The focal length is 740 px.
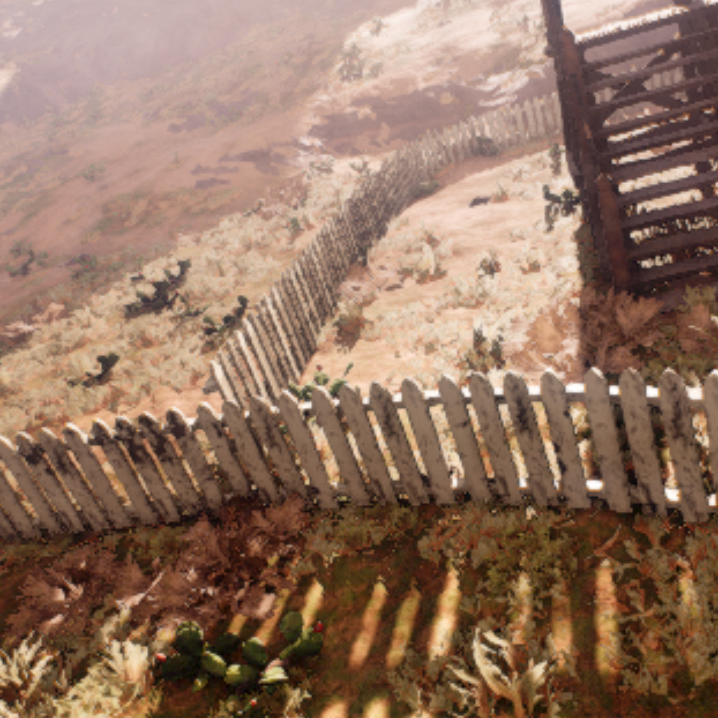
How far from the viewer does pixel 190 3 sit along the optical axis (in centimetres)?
4397

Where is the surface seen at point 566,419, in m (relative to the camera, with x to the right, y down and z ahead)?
(1.30, 0.38, 4.42)

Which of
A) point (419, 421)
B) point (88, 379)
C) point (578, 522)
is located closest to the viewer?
point (578, 522)

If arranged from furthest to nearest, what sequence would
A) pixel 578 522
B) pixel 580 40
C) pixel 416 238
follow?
pixel 416 238 → pixel 580 40 → pixel 578 522

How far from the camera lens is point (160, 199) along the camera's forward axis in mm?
25106

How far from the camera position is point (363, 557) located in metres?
5.16

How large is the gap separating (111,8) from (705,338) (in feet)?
159

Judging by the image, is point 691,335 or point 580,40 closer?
point 691,335

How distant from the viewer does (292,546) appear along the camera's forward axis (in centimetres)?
530

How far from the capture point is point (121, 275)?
17390mm

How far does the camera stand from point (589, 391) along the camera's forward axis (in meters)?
4.22

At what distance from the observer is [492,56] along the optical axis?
23.6 metres

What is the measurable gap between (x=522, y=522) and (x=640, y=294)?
3132 mm

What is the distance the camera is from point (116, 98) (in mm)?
39530

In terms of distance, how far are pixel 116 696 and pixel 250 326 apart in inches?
150

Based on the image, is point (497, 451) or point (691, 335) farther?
point (691, 335)

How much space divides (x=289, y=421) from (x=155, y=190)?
2198cm

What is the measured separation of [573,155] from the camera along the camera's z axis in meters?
10.1

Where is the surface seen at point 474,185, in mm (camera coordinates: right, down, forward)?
(2488, -3574, 15390)

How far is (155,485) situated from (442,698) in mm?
3363

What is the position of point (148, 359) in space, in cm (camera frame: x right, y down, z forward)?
(-285, 4, 1084)

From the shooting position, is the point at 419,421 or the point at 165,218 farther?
the point at 165,218

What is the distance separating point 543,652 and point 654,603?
26.6 inches
